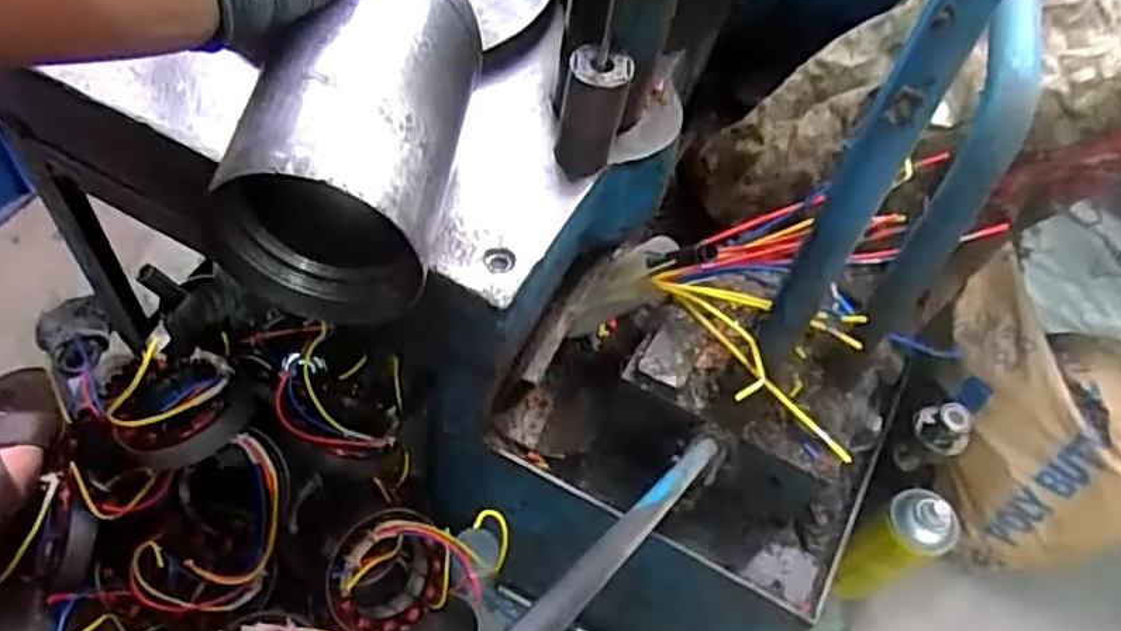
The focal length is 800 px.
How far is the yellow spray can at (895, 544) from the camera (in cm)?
79.7
